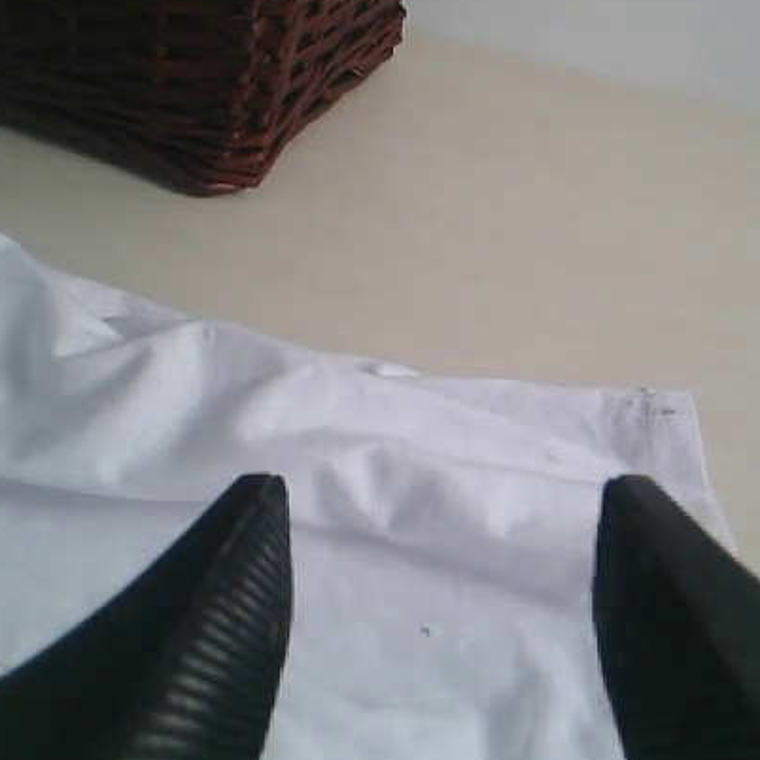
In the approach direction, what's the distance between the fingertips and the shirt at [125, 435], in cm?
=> Along the tool axis, the shirt at [125, 435] sits beyond the tool tip by 18.4cm.
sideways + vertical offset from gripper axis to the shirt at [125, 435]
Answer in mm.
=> In gripper coordinates, pointing the fingers straight at the shirt at [125, 435] calls for a shift of 106mm to the left and 90mm down.
